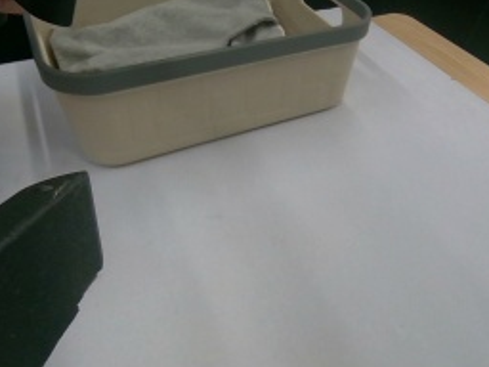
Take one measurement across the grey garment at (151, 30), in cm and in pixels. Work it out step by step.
Physical size ≈ 21.6 cm
Endpoints: (53, 51), (268, 5)
Size in pixels = sqrt((268 - 53)^2 + (51 - 5)^2) = 220 px
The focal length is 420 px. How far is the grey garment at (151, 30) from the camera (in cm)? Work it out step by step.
Depth = focal length * physical size / size in pixels = 420 * 21.6 / 220 = 41.2 cm
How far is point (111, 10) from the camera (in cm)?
41.5
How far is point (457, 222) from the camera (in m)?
0.32
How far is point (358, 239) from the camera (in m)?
0.30
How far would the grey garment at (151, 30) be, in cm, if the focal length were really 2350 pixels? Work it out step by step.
Depth = focal length * physical size / size in pixels = 2350 * 21.6 / 220 = 230.7 cm
